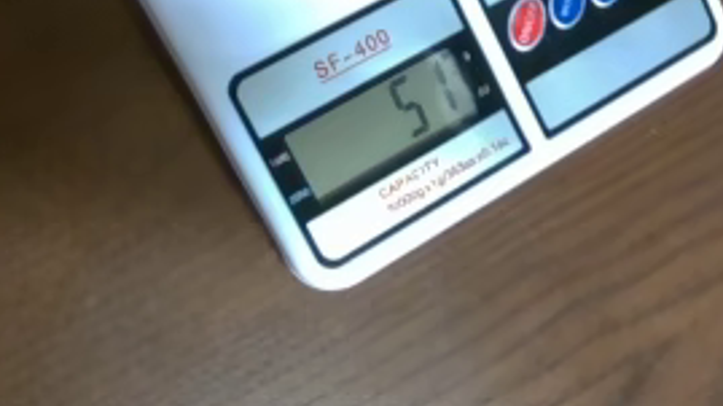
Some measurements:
Q1. Suppose the camera sits at the origin with axes x right, y down, z forward. Where, in inches, is the display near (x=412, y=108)?
A1. 0.6, -0.9, 9.1

